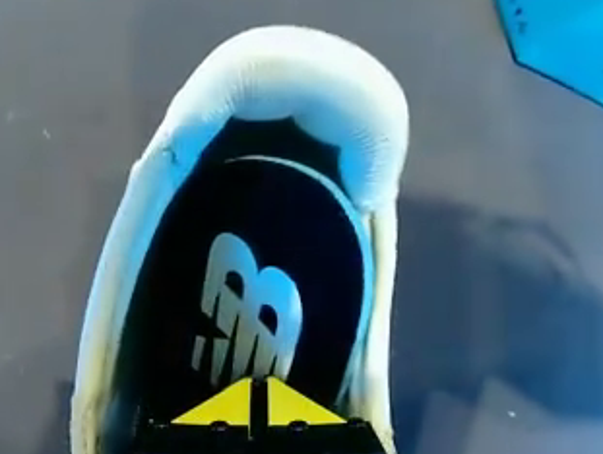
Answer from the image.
<question>From the camera's point of view, how much farther is the point at column 66, row 173 than the point at column 266, row 136, in centimeters?</question>
<answer>About 7.3 cm.</answer>
<question>From the camera's point of view, how much farther is the point at column 580, row 307 than the point at column 274, row 445, in centimeters?</question>
<answer>About 17.5 cm.</answer>
<question>From the camera's point of view, how much farther is the point at column 563, row 94 than the point at column 305, row 359, in centimeters?</question>
<answer>About 17.9 cm.</answer>
